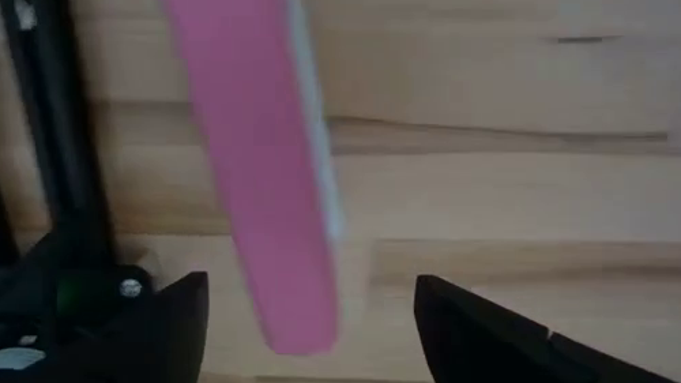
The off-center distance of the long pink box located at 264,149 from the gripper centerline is 1.4 centimetres left.
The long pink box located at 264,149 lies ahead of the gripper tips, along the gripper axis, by 3.3 centimetres.
